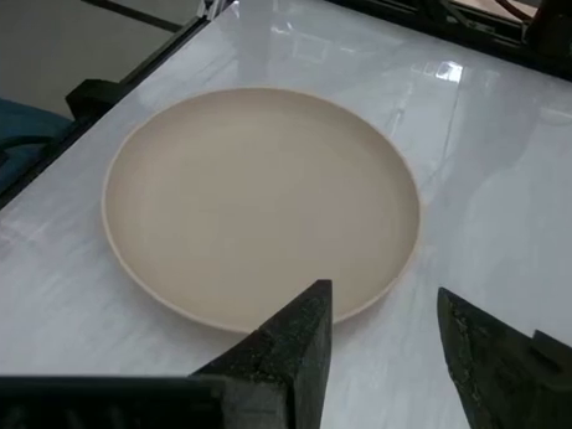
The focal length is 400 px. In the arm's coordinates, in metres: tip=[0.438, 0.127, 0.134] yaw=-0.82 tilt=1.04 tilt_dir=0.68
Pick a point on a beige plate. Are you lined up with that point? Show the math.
Beige plate: pixel (262, 205)
Spot straight below the gripper: (328, 414)
Offset right in the picture ≈ -0.049 m
Offset up in the picture ≈ 0.129 m
Picture right, in the arm's axes = (cos(yaw), sin(yaw)) = (cos(-0.82), sin(-0.82)) = (0.682, -0.731)
Picture up, in the arm's axes = (-sin(yaw), cos(yaw)) = (0.731, 0.682)
Move = offset right × picture right + offset up × picture up = -0.049 × (0.682, -0.731) + 0.129 × (0.731, 0.682) = (0.061, 0.124) m
New position = tip + move = (0.438, 0.127) + (0.061, 0.124) = (0.499, 0.251) m
Length of the move = √(0.061² + 0.124²) = 0.138 m
Lined up (within 0.02 m)? 0.138 ≥ 0.02, so no
